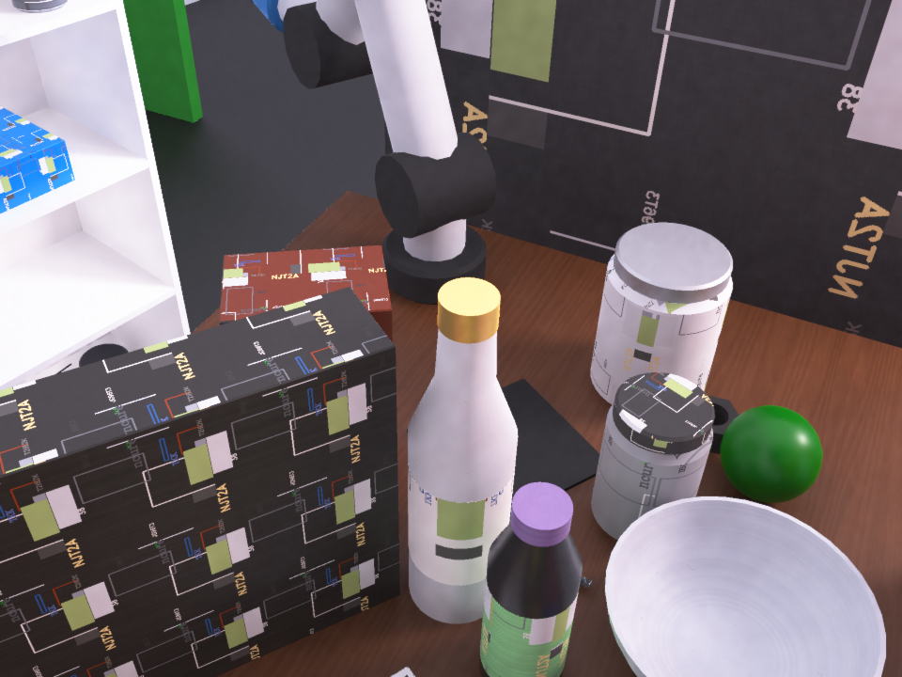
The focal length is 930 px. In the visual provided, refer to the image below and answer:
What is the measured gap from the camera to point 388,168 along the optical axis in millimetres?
762

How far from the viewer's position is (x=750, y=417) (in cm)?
63.1

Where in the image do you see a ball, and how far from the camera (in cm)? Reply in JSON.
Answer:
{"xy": [771, 454], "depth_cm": 61.1}

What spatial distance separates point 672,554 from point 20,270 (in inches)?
49.57

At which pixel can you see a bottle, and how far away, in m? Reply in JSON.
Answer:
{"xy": [531, 587], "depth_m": 0.464}

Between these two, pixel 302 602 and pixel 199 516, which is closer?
pixel 199 516

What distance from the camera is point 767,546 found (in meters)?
0.585

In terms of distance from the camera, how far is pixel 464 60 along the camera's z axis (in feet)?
3.031

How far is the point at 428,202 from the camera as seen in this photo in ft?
2.446

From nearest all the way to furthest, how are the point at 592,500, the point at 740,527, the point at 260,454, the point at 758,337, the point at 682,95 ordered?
the point at 260,454, the point at 740,527, the point at 592,500, the point at 758,337, the point at 682,95

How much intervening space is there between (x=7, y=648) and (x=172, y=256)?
3.467 ft

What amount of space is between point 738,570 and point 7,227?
3.314 feet

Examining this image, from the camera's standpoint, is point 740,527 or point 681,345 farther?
point 681,345

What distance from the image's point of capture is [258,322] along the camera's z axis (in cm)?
46.4

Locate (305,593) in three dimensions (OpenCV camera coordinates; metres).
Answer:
(-0.084, 0.147, 0.537)

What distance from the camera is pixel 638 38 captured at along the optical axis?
834 millimetres

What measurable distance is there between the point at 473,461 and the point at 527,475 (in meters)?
0.188

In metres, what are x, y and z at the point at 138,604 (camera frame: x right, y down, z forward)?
(-0.158, 0.134, 0.472)

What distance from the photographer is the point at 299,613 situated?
21.46 inches
